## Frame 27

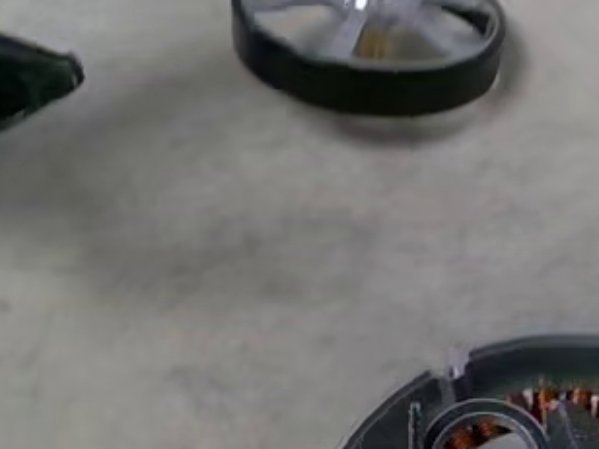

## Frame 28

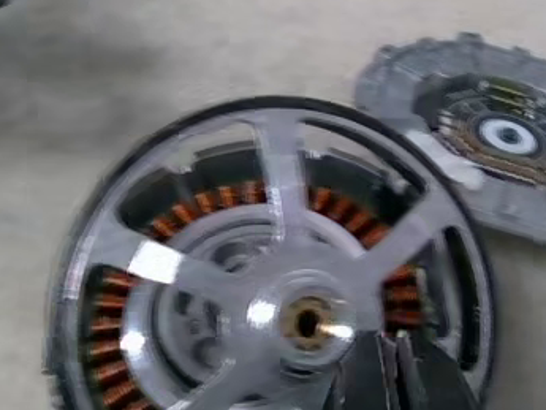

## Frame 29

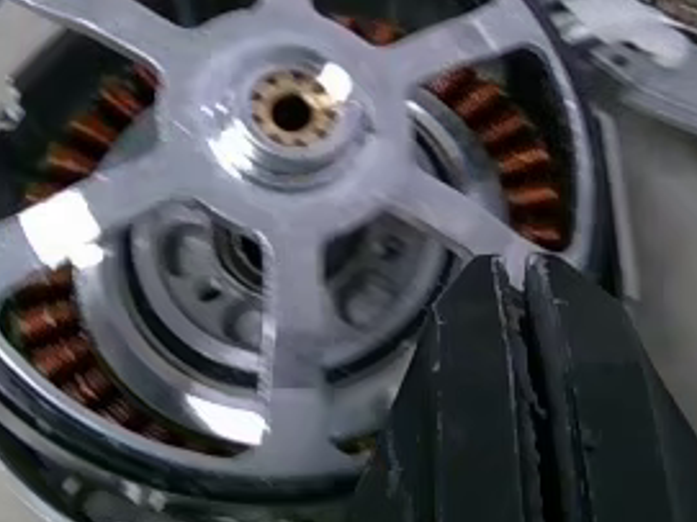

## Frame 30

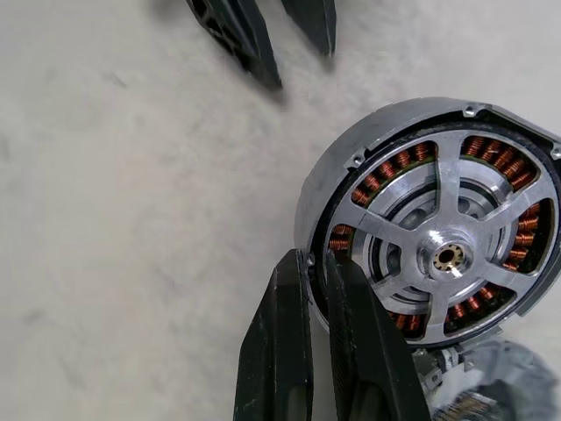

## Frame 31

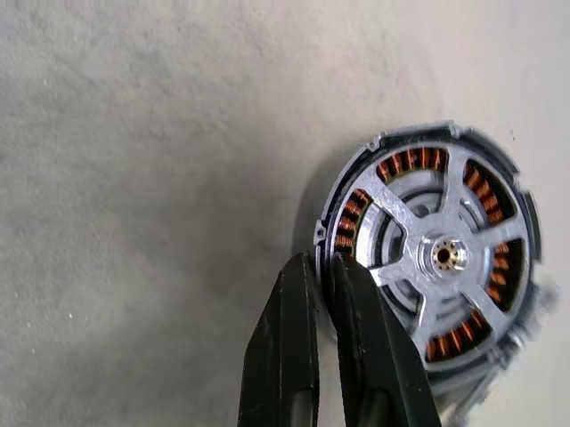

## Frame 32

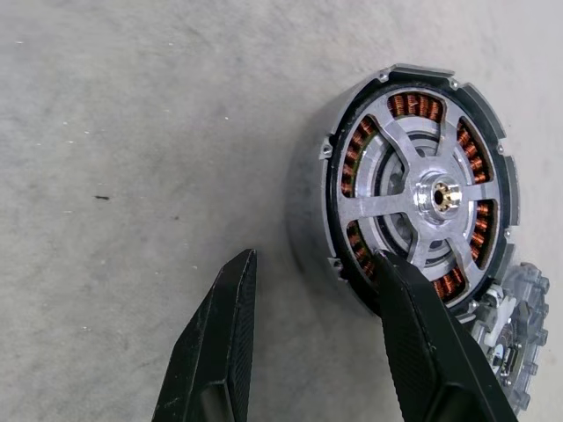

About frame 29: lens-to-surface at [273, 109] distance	10.7 centimeters
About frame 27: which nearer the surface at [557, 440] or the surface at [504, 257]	the surface at [557, 440]
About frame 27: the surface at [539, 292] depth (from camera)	17.1 centimeters
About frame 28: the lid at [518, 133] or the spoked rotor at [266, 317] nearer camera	the spoked rotor
